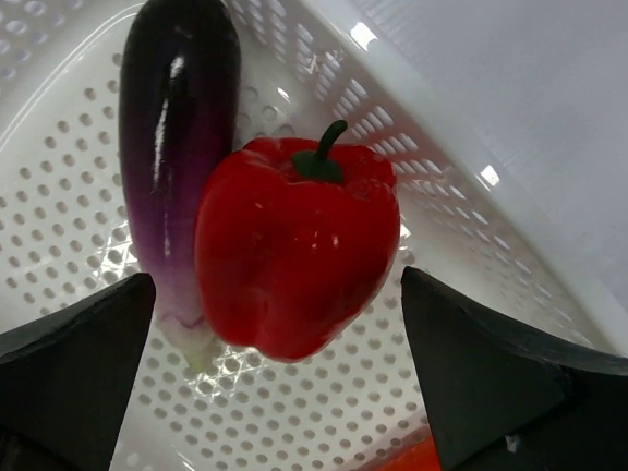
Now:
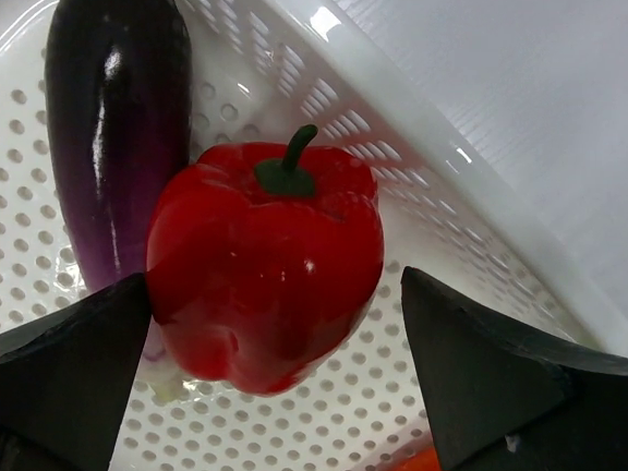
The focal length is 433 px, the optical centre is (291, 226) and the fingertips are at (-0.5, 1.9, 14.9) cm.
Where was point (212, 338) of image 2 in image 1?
[246, 303]
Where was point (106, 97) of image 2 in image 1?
[170, 91]
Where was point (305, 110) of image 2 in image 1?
[337, 112]
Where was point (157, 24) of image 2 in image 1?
[216, 34]
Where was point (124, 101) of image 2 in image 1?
[185, 96]
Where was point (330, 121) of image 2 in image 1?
[358, 120]
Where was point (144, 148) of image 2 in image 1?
[198, 136]
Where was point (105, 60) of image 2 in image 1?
[171, 61]
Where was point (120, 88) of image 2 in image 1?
[182, 85]
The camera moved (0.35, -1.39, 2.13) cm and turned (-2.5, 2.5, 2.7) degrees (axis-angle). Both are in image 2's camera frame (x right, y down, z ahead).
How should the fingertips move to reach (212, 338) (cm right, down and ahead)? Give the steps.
In image 1: (246, 303)
Lens distortion: small
With the camera's turn undone = (246, 303) rotated by (2.5, -2.5, -2.7) degrees = (230, 286)
Shift in y = 286 - 338 = -52 px
Pixels from centre = 286 - 226 = 60 px
Depth = (focal length * move down - pixels from centre * move ahead) / shift = (433 * (-1.39) - 60 * 2.13) / (-52) = (-601.87 - 127.8) / (-52) = -729.67 / (-52) = 14.0 cm
Right of the camera = (x - centre x) * depth / focal length = (212 - 291) * 14.0 / 433 = -2.6 cm
Down from the camera = (y - centre y) * depth / focal length = (338 - 226) * 14.0 / 433 = 3.6 cm
Offset = (right, down, depth) - fingertips = (-2.6, 3.6, 14.0) - (-0.5, 1.9, 14.9) = (-2.1, 1.7, -0.9) cm
Between the fingers? maybe
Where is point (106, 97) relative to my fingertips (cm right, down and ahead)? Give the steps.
In image 1: (170, 91)
Lens distortion: small
With the camera's turn undone = (170, 91) rotated by (2.5, -2.5, -2.7) degrees = (141, 74)
Shift in x = 141 - 106 = 35 px
Pixels from centre = 141 - 291 = -150 px
Depth = (focal length * move right - pixels from centre * move ahead) / shift = (433 * 0.35 - (-150) * 2.13) / 35 = (151.55 - (-319.5)) / 35 = 471.05 / 35 = 13.5 cm
Right of the camera = (x - centre x) * depth / focal length = (106 - 291) * 13.5 / 433 = -5.8 cm
Down from the camera = (y - centre y) * depth / focal length = (97 - 226) * 13.5 / 433 = -4.0 cm
Offset = (right, down, depth) - fingertips = (-5.8, -4.0, 13.5) - (-0.5, 1.9, 14.9) = (-5.3, -5.9, -1.4) cm
Between the fingers? no
